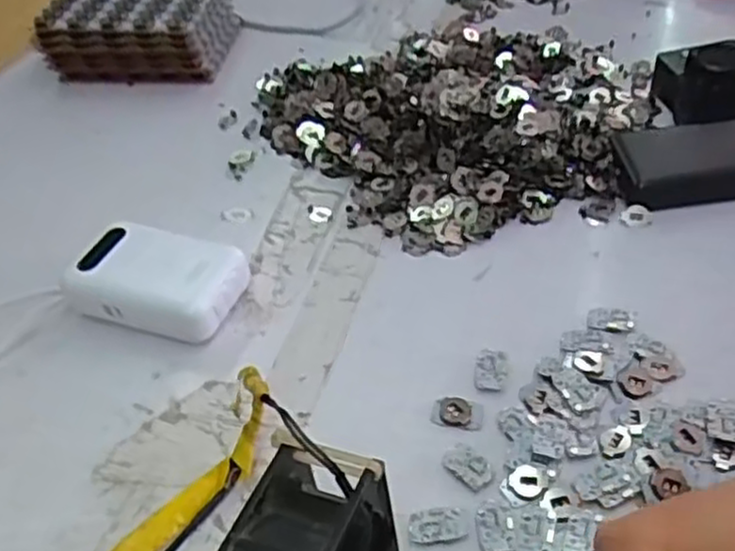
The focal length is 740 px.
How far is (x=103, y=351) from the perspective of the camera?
1.609ft

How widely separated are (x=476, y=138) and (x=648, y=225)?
14.9 centimetres

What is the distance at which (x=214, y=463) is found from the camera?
42.4cm

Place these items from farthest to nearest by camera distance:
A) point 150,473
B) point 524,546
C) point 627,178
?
point 627,178 → point 150,473 → point 524,546

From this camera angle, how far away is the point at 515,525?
363 mm

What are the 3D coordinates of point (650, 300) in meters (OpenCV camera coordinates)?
(0.183, 0.016, 0.466)

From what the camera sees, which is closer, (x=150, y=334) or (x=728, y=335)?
(x=728, y=335)

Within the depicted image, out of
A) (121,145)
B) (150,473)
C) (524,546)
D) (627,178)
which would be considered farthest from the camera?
(121,145)

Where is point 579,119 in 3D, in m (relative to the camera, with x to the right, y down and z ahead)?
(0.175, -0.126, 0.612)

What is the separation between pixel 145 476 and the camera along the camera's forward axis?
0.422 meters

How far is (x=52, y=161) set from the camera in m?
0.662

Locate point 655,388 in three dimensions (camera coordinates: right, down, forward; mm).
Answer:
(169, 66, 415)

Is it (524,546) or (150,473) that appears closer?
(524,546)

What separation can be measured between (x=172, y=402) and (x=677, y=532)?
0.306 metres

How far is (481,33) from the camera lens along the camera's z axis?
29.79 inches

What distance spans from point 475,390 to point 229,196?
27.8cm

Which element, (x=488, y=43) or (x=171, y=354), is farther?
(x=488, y=43)

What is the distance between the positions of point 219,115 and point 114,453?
359mm

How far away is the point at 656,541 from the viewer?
0.258m

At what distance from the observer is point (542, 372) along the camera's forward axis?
0.431 metres

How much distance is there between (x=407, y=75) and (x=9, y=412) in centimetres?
39.8

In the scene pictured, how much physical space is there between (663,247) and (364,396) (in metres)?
0.236

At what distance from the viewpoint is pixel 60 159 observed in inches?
26.09
